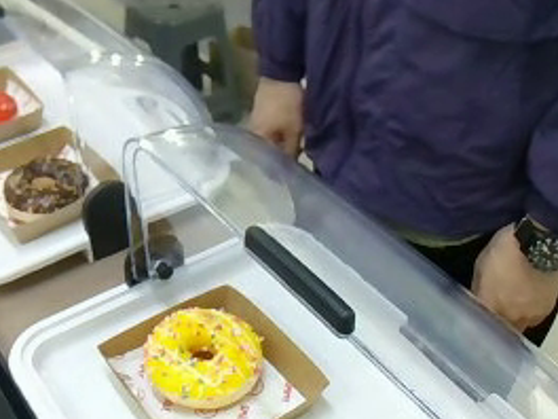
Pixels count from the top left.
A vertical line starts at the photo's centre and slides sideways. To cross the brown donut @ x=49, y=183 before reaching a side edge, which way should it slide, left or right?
left
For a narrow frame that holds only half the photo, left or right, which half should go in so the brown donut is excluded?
right
